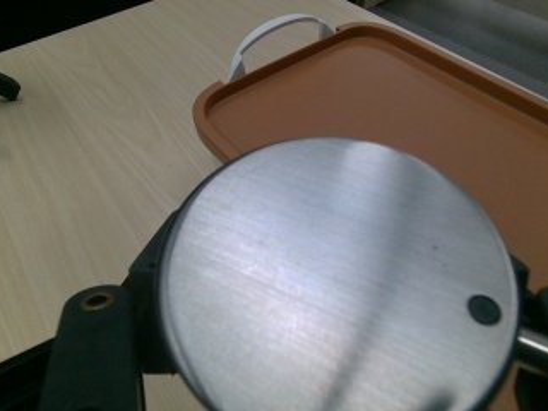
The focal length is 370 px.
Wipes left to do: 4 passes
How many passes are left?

There are 4 passes left.

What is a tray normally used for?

Carrying or holding items

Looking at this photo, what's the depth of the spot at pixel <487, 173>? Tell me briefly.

Estimated at 20.9 cm.

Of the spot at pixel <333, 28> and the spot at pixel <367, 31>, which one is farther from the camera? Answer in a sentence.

The spot at pixel <333, 28> is further away.

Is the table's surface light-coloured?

Yes, the table has a light wood-look surface.

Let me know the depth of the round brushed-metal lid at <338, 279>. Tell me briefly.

Depth: 6.5 cm.

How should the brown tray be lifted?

Hold it firmly on both sides and keep it level.

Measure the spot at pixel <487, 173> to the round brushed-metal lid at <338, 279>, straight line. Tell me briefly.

About 18.4 cm, straight-line.

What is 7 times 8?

7 times 8 is 56.

